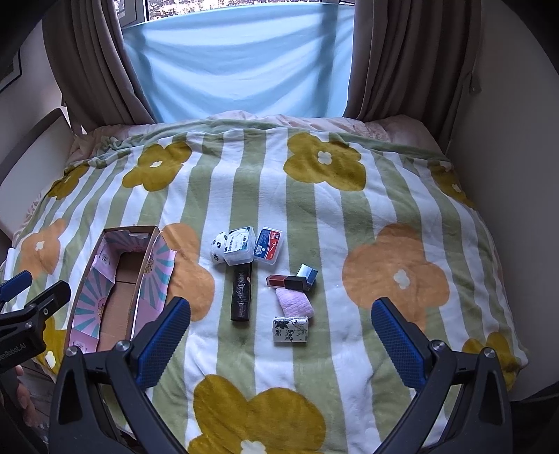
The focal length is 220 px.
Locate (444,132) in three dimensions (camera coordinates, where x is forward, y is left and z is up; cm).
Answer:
(71.3, -80.7, 52.0)

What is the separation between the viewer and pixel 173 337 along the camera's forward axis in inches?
3.41

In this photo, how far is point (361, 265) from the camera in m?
0.457

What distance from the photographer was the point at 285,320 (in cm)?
35.4

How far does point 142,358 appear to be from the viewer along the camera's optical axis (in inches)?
2.39

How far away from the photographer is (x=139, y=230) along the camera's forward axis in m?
0.395

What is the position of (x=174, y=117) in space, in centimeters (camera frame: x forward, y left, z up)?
(94.5, 58.8, 67.1)

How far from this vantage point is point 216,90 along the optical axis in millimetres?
858

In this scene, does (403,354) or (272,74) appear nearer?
(403,354)

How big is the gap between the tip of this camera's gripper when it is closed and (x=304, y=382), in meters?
0.272

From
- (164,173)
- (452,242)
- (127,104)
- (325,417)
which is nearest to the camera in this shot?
(325,417)

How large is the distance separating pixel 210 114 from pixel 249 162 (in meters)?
0.622

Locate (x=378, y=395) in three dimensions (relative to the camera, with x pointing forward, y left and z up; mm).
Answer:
(268, -171, -272)

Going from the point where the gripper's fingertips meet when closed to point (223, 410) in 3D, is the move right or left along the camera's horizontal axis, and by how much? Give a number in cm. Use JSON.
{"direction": "left", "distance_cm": 9.5}

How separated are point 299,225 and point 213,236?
0.688 ft

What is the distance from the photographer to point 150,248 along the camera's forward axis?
366 mm

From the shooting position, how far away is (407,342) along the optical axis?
6.8cm

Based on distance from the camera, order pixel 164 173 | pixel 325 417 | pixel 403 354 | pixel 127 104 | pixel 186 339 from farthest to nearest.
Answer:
pixel 127 104
pixel 164 173
pixel 186 339
pixel 325 417
pixel 403 354

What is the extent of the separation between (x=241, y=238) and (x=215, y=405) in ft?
1.095

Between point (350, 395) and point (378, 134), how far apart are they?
863 millimetres

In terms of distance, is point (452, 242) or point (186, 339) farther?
point (452, 242)

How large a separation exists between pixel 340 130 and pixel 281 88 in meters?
0.436

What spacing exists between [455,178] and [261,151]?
0.781 metres

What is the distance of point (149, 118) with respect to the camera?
802 mm

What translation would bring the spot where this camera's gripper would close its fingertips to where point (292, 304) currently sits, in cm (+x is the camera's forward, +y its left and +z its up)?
(25.2, -2.2, -8.4)

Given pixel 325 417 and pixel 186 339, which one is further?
pixel 186 339

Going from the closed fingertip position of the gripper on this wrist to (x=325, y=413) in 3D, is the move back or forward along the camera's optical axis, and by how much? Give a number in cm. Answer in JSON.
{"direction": "forward", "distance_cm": 12.1}
